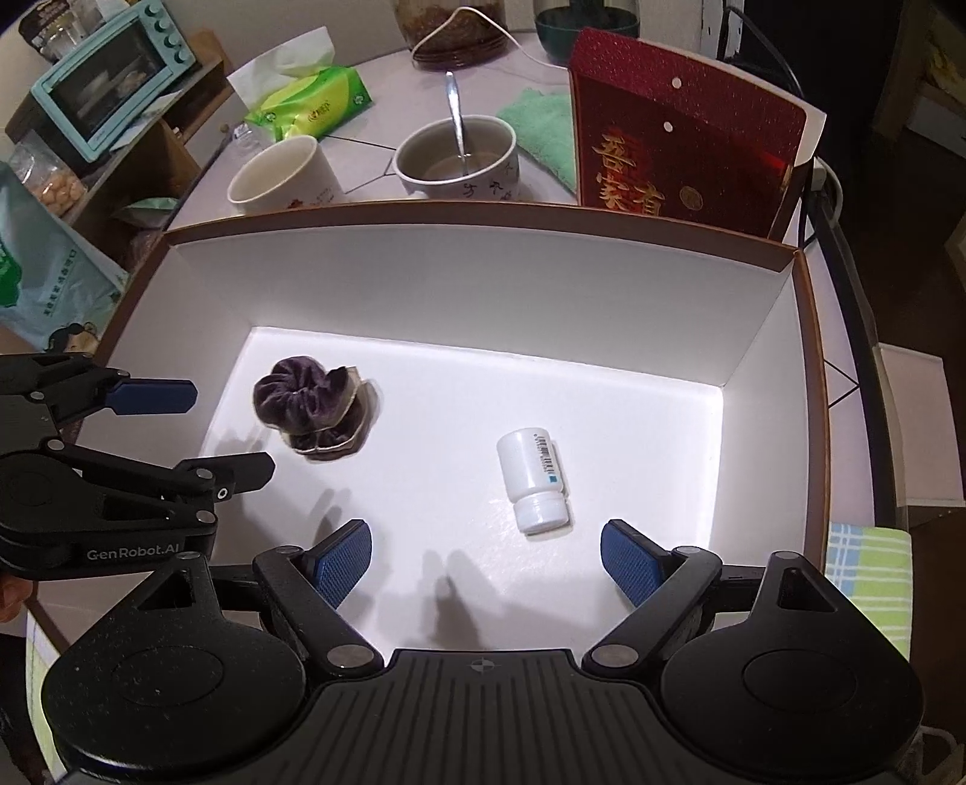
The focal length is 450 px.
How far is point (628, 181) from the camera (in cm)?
18.3
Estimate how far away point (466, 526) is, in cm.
23.2
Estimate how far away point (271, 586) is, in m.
0.075
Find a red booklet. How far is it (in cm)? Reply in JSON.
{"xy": [675, 137], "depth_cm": 14.3}
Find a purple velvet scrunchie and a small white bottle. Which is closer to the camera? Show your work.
Purple velvet scrunchie: pixel (300, 399), depth ≈ 23.6 cm
Small white bottle: pixel (528, 459), depth ≈ 21.4 cm
Compare the depths: 21.4 < 23.6
Closer: small white bottle
